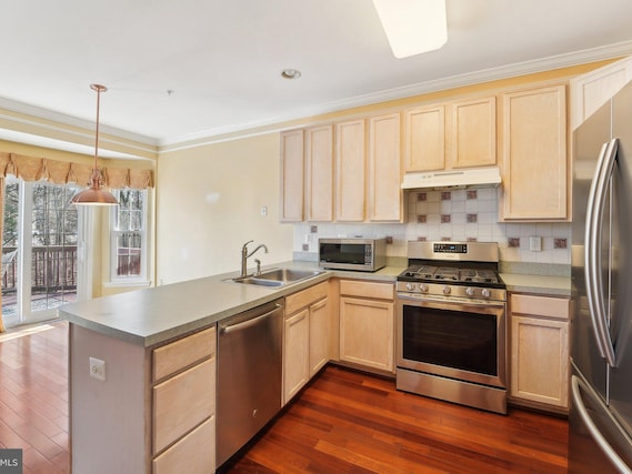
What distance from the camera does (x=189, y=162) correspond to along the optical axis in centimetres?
438

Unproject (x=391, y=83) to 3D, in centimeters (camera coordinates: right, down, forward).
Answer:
(69, -141, 290)

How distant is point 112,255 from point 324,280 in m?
3.72

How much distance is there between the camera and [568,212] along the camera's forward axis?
7.63 ft

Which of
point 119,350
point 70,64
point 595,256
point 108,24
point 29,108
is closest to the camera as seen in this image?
point 595,256

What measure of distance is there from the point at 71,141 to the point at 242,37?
289 cm

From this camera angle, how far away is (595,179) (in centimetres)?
109

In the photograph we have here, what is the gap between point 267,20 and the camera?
198 centimetres

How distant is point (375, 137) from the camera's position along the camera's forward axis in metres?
2.90

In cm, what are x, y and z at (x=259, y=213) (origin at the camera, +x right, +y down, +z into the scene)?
(-71, -29, 383)

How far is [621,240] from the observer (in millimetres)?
1003

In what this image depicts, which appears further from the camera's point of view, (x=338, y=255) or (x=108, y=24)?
(x=338, y=255)

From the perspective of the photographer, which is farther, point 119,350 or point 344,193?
point 344,193

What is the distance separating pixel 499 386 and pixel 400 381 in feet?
2.21

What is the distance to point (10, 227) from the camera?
376 cm

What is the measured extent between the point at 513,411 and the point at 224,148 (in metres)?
3.99

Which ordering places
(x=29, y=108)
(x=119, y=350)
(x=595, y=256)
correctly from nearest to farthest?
(x=595, y=256) < (x=119, y=350) < (x=29, y=108)

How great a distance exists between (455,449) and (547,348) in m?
0.93

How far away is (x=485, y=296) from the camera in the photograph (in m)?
2.23

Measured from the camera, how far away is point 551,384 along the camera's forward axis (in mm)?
2175

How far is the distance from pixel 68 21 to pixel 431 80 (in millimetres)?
2782

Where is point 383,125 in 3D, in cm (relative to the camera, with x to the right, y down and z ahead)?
(61, -101, 286)

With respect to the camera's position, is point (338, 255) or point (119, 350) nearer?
point (119, 350)
